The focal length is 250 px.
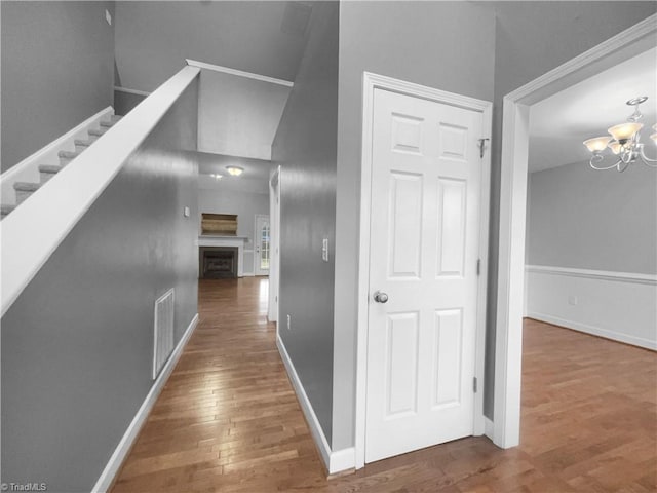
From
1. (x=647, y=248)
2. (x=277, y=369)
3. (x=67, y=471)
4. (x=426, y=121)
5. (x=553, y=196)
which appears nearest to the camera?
(x=67, y=471)

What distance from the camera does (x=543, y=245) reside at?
14.3 feet

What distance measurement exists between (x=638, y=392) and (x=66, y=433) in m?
3.94

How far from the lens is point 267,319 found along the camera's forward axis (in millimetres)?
4086

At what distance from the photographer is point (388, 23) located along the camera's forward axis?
1.39 m

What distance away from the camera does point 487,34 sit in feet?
5.24

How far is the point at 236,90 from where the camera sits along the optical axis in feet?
10.9

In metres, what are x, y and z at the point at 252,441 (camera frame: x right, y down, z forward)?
(-0.48, 1.22, 1.58)

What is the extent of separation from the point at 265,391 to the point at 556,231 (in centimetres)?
499

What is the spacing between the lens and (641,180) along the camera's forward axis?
3.30 m

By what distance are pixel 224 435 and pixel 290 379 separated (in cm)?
77

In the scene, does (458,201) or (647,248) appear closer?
(458,201)

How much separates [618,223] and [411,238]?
161 inches

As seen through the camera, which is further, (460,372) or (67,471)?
(460,372)

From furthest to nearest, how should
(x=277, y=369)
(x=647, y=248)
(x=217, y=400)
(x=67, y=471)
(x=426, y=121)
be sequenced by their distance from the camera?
1. (x=647, y=248)
2. (x=277, y=369)
3. (x=217, y=400)
4. (x=426, y=121)
5. (x=67, y=471)

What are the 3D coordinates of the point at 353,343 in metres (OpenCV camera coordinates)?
(0.14, 0.52, 1.36)

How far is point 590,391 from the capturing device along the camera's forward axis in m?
2.19

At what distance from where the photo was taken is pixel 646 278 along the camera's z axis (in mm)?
3184

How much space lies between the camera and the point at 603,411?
1.93 meters

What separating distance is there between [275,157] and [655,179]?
192 inches

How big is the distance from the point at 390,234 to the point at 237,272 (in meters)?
8.00

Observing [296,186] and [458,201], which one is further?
[296,186]

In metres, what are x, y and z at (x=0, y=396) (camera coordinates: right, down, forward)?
(-0.90, 0.41, 0.69)
